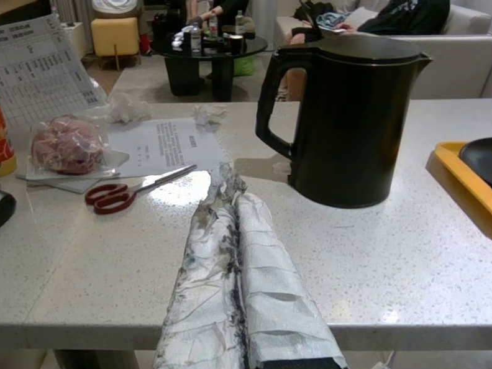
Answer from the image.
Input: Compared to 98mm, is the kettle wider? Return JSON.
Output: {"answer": true}
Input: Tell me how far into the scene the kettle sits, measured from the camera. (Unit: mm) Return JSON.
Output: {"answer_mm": 475}
